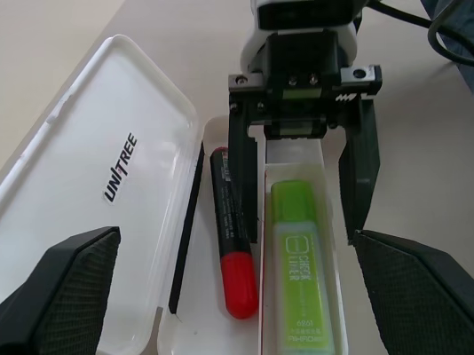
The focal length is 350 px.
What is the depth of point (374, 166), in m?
0.16
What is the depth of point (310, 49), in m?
0.16
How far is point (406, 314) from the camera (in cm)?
7.4
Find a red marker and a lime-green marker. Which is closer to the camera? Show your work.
Red marker: pixel (237, 265), depth ≈ 19.0 cm
Lime-green marker: pixel (306, 350), depth ≈ 15.7 cm
Compare the depths: 15.7 < 19.0
Closer: lime-green marker
